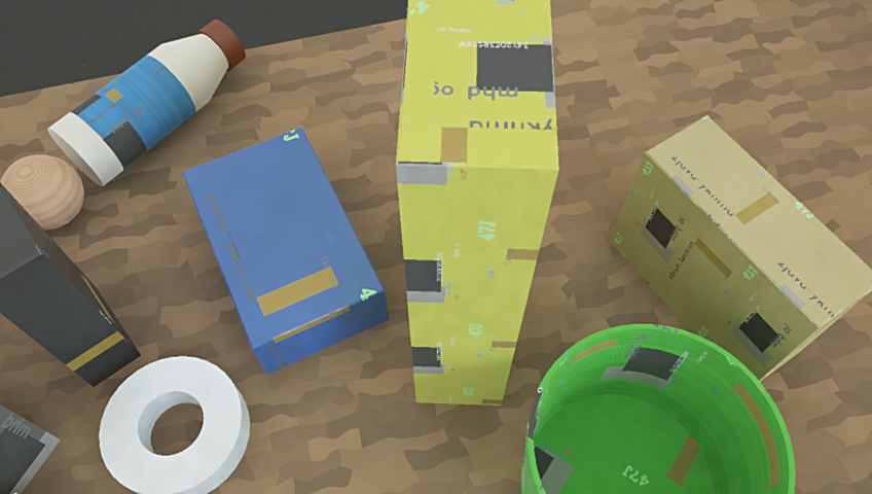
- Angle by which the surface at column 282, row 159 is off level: 0 deg
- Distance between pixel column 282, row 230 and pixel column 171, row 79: 12.8 cm
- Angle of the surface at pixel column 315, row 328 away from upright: 0 deg
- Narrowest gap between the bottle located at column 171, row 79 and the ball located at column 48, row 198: 0.6 cm
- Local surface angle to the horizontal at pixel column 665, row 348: 87 deg
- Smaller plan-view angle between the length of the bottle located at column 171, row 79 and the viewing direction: 40 deg
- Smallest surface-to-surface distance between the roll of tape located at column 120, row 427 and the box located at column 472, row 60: 8.6 cm
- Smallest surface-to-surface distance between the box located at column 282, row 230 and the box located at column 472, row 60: 1.7 cm
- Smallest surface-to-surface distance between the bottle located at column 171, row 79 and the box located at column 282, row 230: 4.6 cm
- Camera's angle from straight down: 29 deg
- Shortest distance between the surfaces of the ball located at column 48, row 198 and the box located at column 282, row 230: 6.3 cm
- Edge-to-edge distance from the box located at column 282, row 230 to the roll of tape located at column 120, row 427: 1.6 cm
